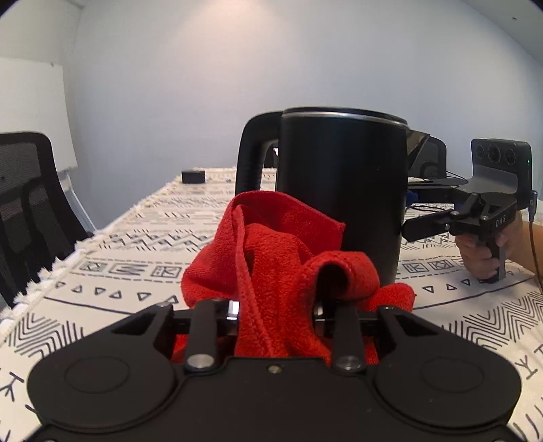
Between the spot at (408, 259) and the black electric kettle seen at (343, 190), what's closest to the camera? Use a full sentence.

Between the black electric kettle seen at (343, 190) and the spot at (408, 259), the nearer to the camera turns out to be the black electric kettle seen at (343, 190).

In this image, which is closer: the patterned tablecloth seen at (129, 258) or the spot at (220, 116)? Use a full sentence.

Looking at the patterned tablecloth seen at (129, 258) and the spot at (220, 116), what sits nearer the lens is the patterned tablecloth seen at (129, 258).

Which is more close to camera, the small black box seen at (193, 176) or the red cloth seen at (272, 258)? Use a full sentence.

For the small black box seen at (193, 176) versus the red cloth seen at (272, 258), closer to the camera is the red cloth.

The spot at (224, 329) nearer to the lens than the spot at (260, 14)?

Yes.

